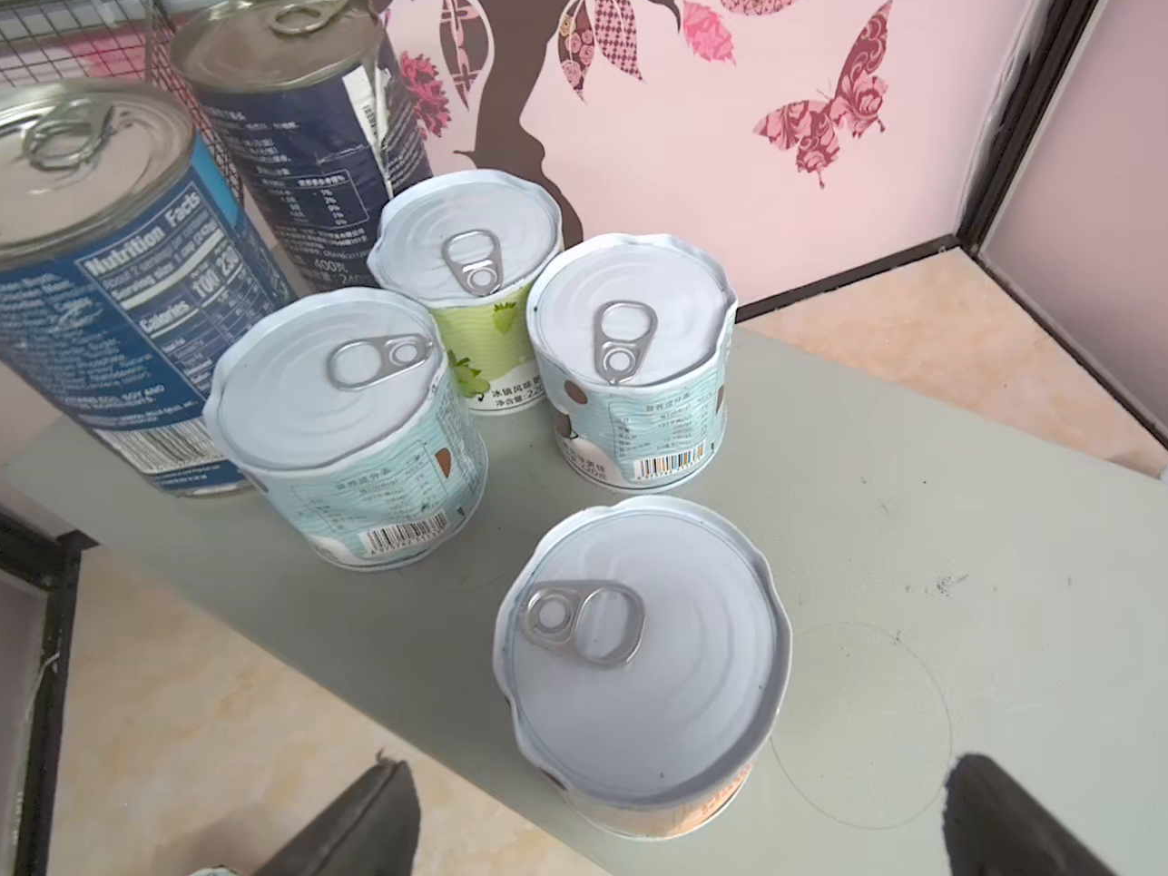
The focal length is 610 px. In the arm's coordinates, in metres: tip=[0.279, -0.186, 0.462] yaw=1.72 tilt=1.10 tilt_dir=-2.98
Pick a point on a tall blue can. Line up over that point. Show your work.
Tall blue can: at (56, 213)
Going straight down, the gripper lands at: (675, 861)
Gap right in the image ≈ -0.162 m
Gap up in the image ≈ 0.131 m
Image right, in the arm's axes = (cos(yaw), sin(yaw)) = (cos(1.72), sin(1.72)) = (-0.149, 0.989)
Image up, in the arm's axes = (-sin(yaw), cos(yaw)) = (-0.989, -0.149)
Move = gap right × image right + gap up × image up = -0.162 × (-0.149, 0.989) + 0.131 × (-0.989, -0.149) = (-0.105, -0.180) m
New position = tip + move = (0.279, -0.186) + (-0.105, -0.180) = (0.174, -0.366) m
Distance to move = √((-0.105)² + (-0.180)²) = 0.208 m
Lined up already (within 0.02 m)? 0.208 ≥ 0.02, so no
